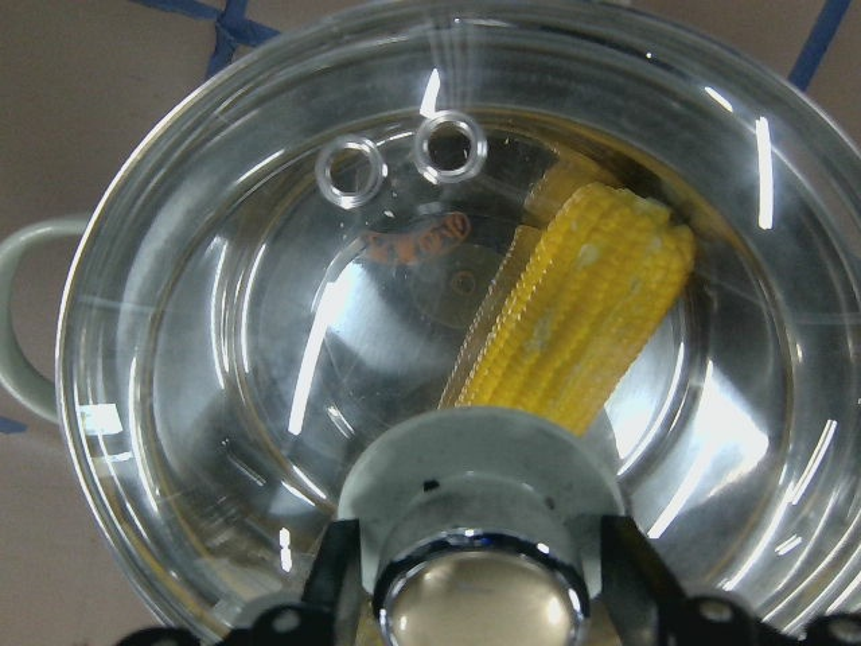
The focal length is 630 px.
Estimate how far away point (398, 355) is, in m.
0.289
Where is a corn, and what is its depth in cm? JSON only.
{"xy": [608, 268], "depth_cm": 20.7}
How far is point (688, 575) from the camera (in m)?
0.231
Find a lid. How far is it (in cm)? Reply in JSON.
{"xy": [291, 256], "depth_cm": 25.8}
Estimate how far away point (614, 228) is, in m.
0.205
